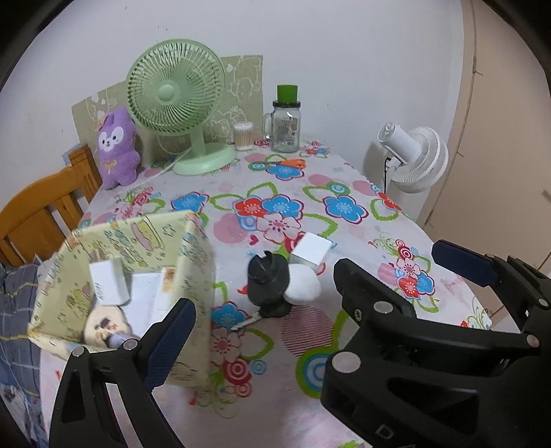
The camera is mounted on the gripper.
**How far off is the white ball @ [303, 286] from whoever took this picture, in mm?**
around 224 mm

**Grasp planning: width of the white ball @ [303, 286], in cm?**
around 3.8 cm

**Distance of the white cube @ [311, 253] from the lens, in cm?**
around 25.9 cm

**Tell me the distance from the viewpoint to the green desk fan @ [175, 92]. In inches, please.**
around 11.2 in

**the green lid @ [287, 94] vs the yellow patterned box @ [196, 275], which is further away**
the green lid

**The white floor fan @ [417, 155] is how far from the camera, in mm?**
around 599 mm

